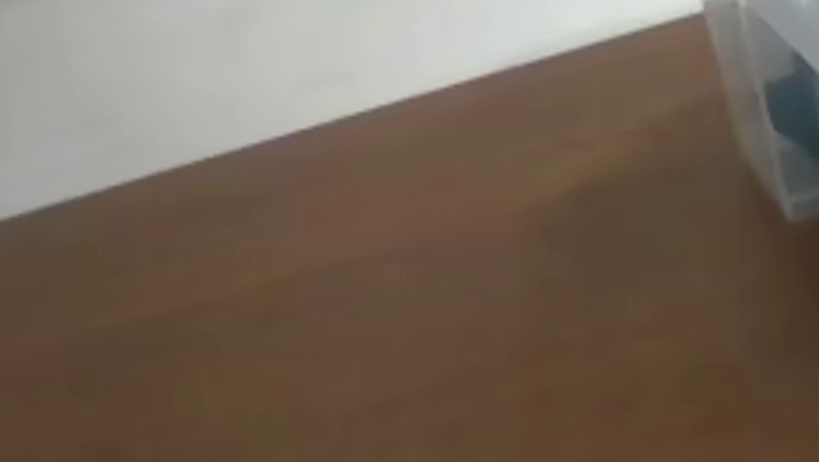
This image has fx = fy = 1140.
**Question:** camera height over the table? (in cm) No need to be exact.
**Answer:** 25

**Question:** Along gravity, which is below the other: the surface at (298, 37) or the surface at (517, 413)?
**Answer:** surface at (517, 413)

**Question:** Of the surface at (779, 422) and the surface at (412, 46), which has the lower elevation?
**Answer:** surface at (779, 422)

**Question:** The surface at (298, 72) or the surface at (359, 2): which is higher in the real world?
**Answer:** surface at (359, 2)

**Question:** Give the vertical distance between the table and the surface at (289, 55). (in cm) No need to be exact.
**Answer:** 4

